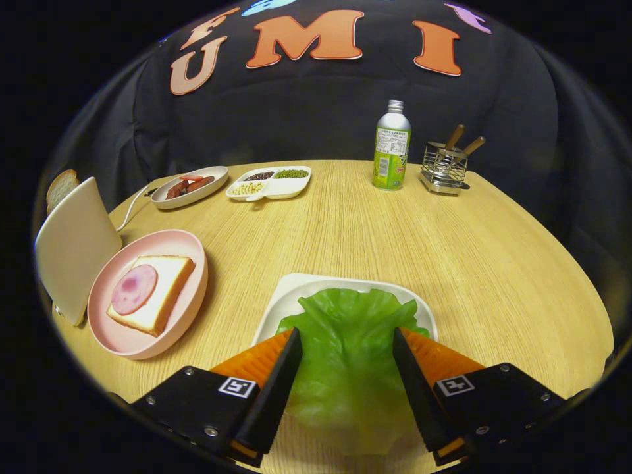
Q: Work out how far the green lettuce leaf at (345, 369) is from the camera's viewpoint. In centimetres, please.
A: About 11.6 centimetres
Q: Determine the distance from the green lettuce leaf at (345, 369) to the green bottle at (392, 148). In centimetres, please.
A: About 38.4 centimetres
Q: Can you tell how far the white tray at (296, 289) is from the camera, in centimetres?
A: About 20.3 centimetres
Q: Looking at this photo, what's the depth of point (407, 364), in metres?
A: About 0.091 metres
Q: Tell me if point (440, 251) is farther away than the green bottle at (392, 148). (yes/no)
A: No
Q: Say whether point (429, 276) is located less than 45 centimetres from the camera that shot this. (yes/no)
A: Yes
